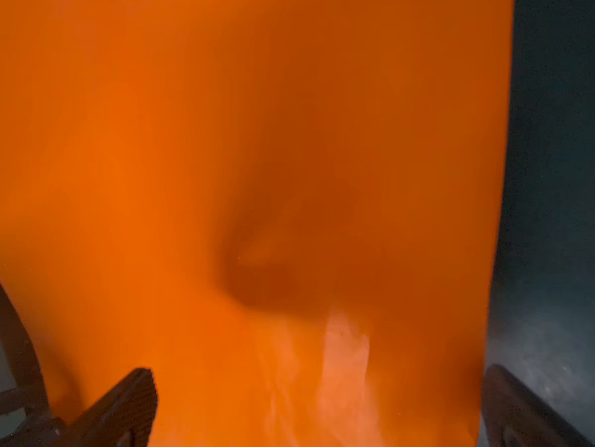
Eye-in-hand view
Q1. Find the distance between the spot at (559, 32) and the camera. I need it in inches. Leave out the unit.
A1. 4.0

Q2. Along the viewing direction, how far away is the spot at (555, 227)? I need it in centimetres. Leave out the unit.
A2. 11.3

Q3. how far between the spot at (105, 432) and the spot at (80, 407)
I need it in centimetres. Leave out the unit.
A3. 11.8

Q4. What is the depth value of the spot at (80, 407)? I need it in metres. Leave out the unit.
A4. 0.172

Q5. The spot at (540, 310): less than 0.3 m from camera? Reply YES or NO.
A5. YES

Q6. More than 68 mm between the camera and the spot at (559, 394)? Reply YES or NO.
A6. YES

